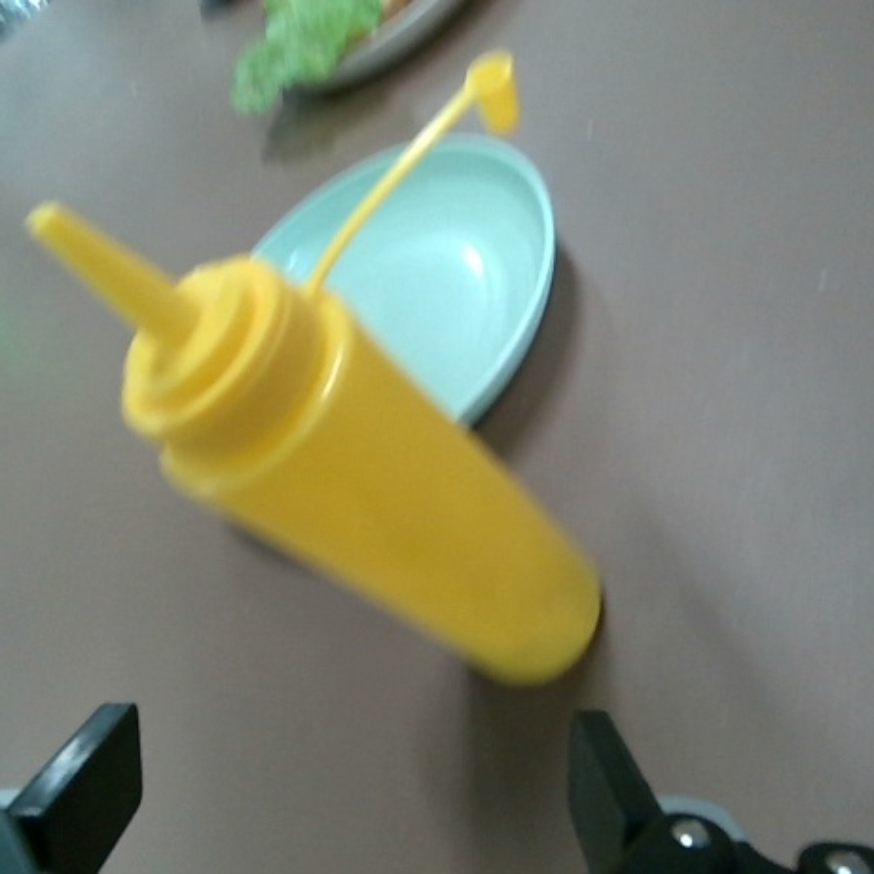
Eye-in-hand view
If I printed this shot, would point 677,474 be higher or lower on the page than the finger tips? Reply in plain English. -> Point 677,474 is higher in the shot.
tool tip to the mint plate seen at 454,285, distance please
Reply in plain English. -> The mint plate seen at 454,285 is located 21.4cm from the end effector's fingertips.
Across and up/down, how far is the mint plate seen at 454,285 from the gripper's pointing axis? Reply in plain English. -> Aligning the claw with the mint plate seen at 454,285 in gripper coordinates takes 3.2cm to the right and 11.7cm up.
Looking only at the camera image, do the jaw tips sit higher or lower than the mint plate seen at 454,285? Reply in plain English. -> In the camera image, the jaw tips appear lower than the mint plate seen at 454,285.
